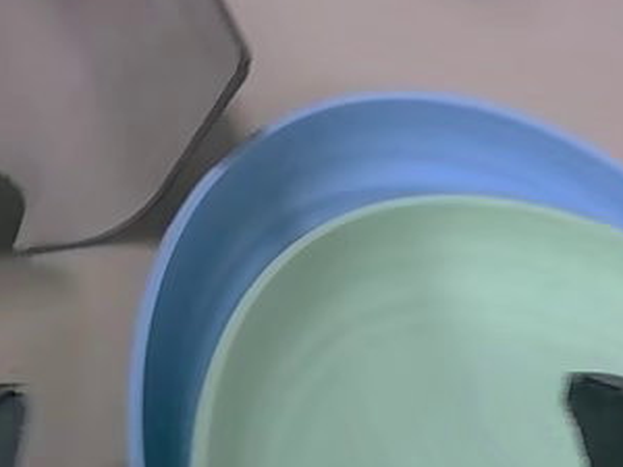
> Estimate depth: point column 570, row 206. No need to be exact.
22cm.
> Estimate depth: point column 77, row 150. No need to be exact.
17cm.
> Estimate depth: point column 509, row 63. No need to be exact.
27cm.
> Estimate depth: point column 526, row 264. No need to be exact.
20cm.
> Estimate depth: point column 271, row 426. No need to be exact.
14cm.
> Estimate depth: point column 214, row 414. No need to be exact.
12cm.
